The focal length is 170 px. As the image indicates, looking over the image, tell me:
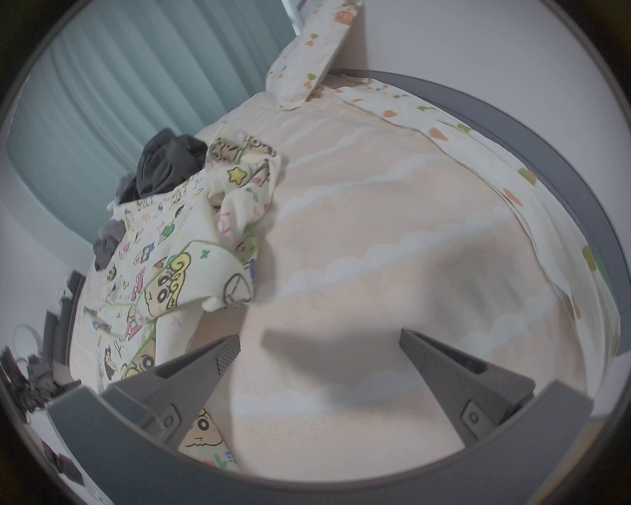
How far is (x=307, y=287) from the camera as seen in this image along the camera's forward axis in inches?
4.71

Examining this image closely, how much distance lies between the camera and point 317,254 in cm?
13.0

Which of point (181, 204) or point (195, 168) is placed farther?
point (195, 168)

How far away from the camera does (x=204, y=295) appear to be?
9.7 cm

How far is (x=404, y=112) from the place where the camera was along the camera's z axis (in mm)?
189

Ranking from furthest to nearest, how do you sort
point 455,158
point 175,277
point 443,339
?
1. point 455,158
2. point 175,277
3. point 443,339

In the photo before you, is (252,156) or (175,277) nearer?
(175,277)

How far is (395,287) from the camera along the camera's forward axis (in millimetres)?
102

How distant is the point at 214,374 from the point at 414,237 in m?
0.148

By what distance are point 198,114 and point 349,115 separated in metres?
1.400

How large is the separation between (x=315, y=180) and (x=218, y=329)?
0.166m

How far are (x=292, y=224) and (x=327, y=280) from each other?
6.2 cm

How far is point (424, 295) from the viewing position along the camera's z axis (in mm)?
93

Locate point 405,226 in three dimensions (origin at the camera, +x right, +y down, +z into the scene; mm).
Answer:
(68, -20, 120)

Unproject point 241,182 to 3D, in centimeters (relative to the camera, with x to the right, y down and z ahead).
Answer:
(-8.2, -7.7, 17.1)

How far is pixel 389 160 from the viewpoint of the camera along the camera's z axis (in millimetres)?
153

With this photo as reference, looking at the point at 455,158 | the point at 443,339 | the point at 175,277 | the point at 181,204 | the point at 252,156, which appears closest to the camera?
the point at 443,339

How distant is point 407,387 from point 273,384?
8.1 cm

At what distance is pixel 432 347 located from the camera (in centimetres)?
6.0

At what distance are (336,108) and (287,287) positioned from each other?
0.359 metres

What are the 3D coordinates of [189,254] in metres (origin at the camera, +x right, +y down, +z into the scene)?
(-0.095, 0.001, 0.110)

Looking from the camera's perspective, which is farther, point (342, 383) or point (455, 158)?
point (455, 158)

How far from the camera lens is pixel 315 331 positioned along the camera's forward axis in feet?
0.335
